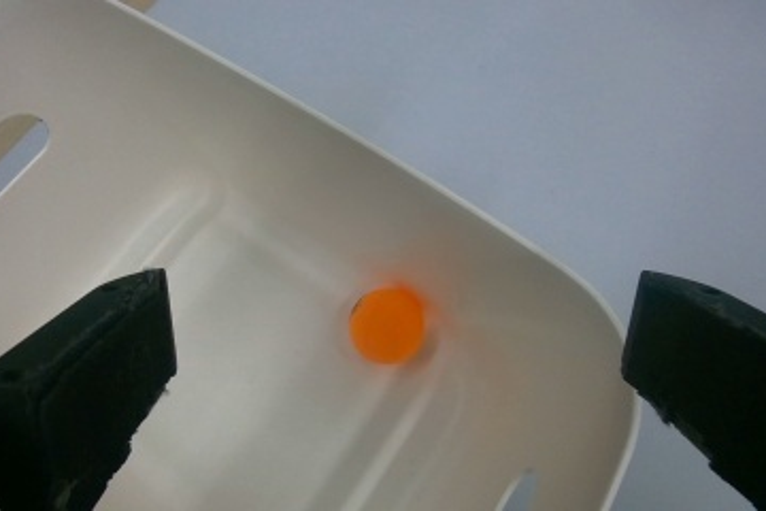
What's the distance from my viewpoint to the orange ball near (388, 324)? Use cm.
25.1cm
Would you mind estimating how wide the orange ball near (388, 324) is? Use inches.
1.6in
